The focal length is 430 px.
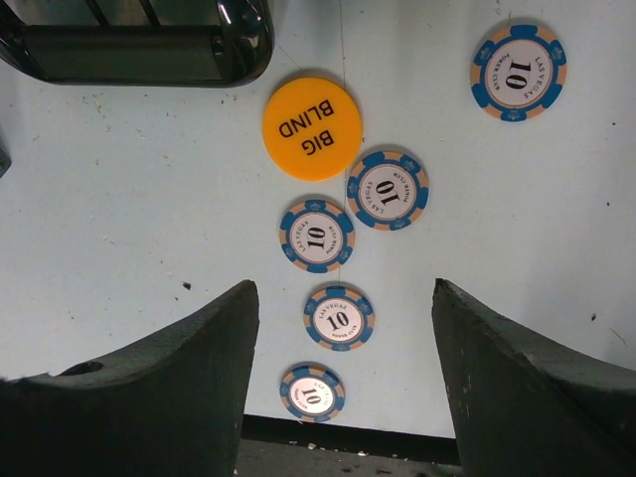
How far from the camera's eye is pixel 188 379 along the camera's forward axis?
8.6 cm

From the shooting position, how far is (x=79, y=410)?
52mm

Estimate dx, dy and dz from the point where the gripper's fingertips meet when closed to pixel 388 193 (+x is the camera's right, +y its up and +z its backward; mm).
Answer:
(25, 40, -60)

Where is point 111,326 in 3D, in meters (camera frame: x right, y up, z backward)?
(-0.128, -0.055, -0.275)

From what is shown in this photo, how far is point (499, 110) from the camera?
187 mm

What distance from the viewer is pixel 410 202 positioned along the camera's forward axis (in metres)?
0.208

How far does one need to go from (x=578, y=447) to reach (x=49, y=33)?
24.1 centimetres

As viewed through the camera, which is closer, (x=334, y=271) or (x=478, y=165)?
(x=478, y=165)

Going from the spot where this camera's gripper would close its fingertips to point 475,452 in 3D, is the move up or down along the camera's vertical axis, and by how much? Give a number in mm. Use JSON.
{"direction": "down", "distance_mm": 34}

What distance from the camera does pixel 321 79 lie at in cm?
19.8

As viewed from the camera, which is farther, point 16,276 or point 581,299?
point 16,276

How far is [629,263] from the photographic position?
19.7 centimetres

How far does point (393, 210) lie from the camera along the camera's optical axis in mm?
212

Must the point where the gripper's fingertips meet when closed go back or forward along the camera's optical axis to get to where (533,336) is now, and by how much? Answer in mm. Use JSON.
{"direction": "back", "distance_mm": 58}

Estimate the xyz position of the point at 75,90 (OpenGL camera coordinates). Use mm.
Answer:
(-125, 76, -228)

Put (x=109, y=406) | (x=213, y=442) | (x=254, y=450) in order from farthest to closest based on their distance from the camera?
(x=254, y=450) → (x=213, y=442) → (x=109, y=406)

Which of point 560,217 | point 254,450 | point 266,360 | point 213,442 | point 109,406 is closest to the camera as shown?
point 109,406

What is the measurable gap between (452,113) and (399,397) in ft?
0.534

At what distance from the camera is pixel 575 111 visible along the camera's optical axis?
0.594ft

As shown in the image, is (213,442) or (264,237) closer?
(213,442)

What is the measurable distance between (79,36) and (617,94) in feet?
0.775

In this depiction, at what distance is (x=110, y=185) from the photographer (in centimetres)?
24.1

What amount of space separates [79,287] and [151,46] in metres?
0.158

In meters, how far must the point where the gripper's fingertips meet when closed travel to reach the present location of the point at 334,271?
0.083

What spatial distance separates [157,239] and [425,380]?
0.172 meters

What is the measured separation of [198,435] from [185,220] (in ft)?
0.537

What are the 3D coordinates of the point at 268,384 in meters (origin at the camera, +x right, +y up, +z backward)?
(-0.030, -0.090, -0.265)
